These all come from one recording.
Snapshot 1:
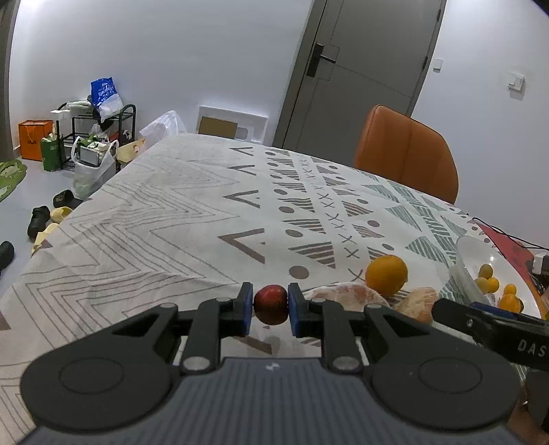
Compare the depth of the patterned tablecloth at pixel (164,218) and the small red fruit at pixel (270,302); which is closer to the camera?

the small red fruit

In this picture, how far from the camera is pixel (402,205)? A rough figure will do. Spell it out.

seventeen inches

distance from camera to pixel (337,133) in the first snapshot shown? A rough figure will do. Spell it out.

sixty-five inches

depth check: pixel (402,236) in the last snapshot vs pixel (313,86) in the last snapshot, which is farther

pixel (313,86) in the last snapshot

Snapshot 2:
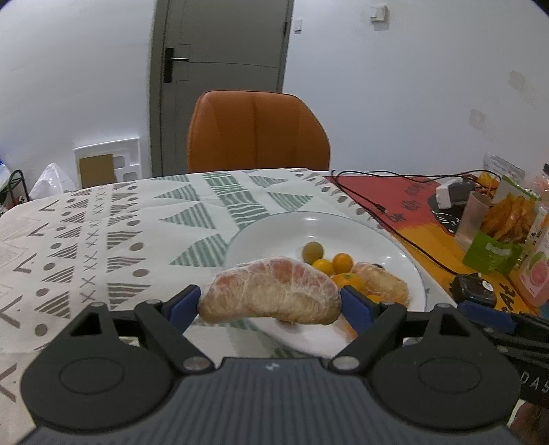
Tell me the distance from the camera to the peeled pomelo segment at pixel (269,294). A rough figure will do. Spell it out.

five inches

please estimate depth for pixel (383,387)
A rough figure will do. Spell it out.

two inches

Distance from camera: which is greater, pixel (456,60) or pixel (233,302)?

pixel (456,60)

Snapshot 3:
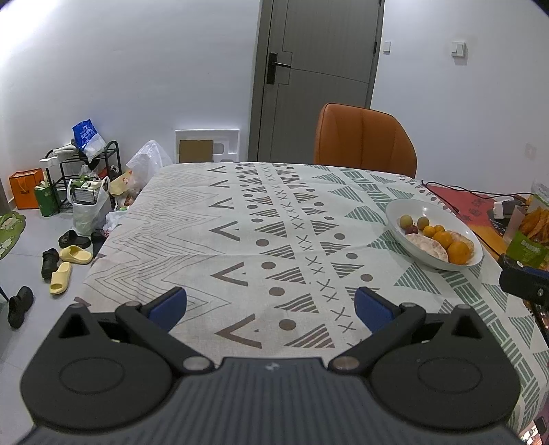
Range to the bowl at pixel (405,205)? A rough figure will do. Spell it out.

eighteen inches

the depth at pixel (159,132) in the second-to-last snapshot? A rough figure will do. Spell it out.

fifty-eight inches

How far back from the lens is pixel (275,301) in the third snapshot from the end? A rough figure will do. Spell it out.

five inches

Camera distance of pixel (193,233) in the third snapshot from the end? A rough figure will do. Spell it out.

nine inches

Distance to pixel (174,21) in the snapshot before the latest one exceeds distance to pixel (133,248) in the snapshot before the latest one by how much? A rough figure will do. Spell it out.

thirty-two inches

